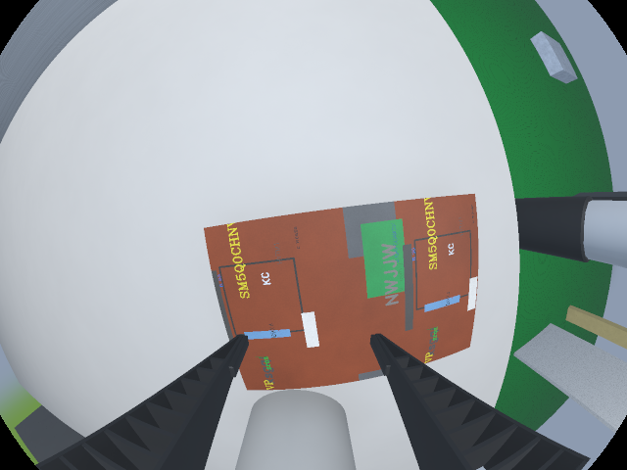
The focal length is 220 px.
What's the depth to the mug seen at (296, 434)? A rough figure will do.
11cm
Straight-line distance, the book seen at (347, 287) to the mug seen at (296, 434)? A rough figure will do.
11cm
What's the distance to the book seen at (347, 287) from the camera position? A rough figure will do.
13cm
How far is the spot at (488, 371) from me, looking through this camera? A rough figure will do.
16cm
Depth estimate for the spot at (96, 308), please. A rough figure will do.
15cm
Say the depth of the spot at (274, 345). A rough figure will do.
13cm
